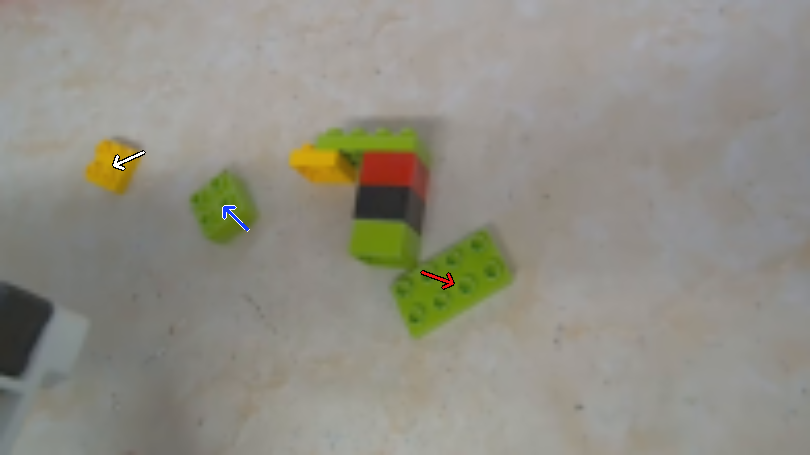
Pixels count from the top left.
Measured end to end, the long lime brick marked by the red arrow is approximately 6 centimetres.
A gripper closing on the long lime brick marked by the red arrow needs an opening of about 3 centimetres.
